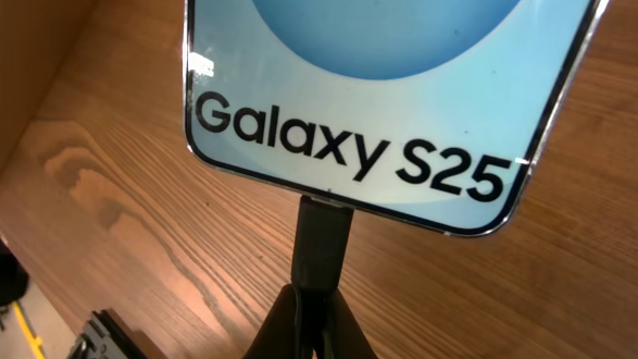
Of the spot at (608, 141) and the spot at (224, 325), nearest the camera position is the spot at (608, 141).
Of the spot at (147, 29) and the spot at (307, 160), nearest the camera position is the spot at (307, 160).
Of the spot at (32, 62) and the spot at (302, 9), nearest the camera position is the spot at (302, 9).
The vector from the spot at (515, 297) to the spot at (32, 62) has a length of 80.9 cm.
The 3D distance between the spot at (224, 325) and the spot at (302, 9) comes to 40.2 cm.
